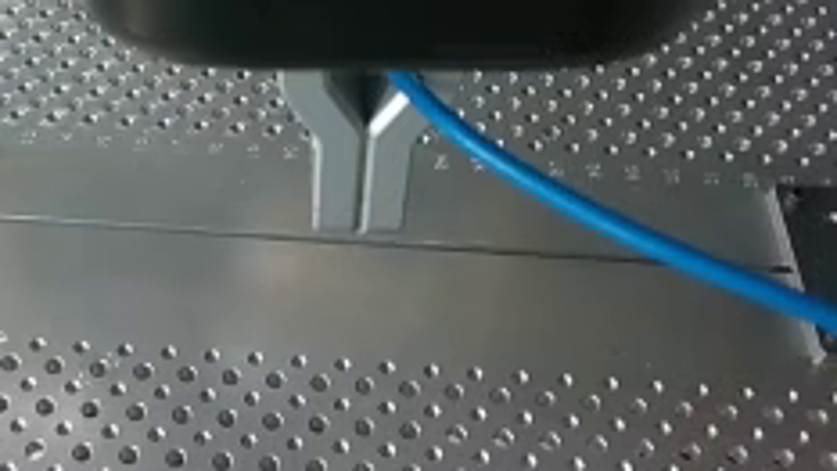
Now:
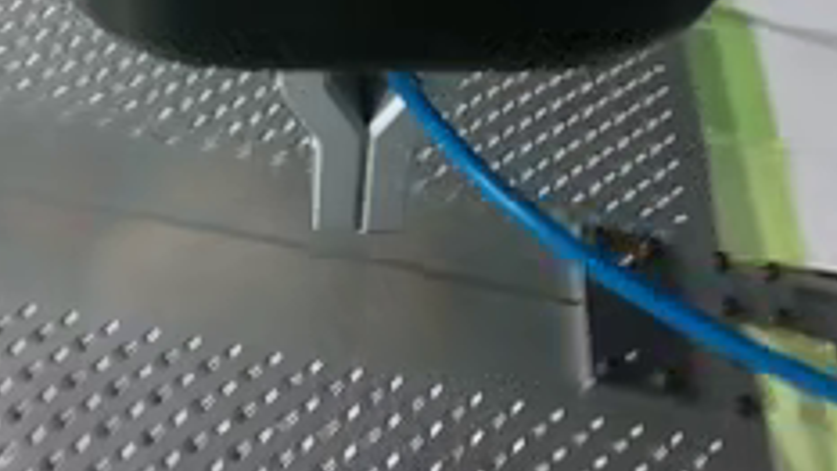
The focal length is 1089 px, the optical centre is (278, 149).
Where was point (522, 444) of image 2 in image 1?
[760, 431]
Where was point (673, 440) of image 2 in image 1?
out of view
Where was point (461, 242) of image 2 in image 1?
[649, 224]
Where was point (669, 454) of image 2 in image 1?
out of view
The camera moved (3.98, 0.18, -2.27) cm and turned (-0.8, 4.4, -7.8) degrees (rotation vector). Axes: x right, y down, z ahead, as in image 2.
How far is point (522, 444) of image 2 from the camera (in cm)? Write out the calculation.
Match in image 1: (760, 431)
Lens distortion: small
With the camera's turn undone = (760, 431) rotated by (0.8, -4.4, 7.8) degrees = (622, 462)
Parallax in x = 622 − 522 = 100 px
Pixels from centre = 622 − 278 = 344 px
Depth = (focal length × move right − pixels from centre × move ahead) ÷ parallax = (1089 × 3.98 − 344 × (-2.27)) ÷ 100 = (4334.22 − (-780.88)) ÷ 100 = 5115.1 ÷ 100 = 51.2 cm
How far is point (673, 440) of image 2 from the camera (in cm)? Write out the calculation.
Match in image 1: out of view, so can't triangulate
Depth ≈ 53.3 cm
